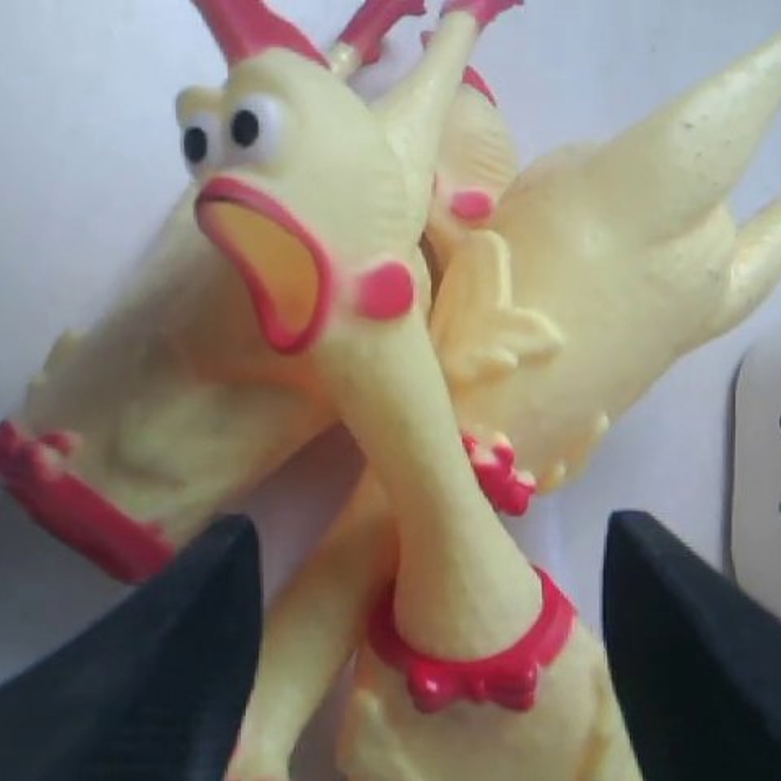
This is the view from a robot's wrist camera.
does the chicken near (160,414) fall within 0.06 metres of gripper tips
no
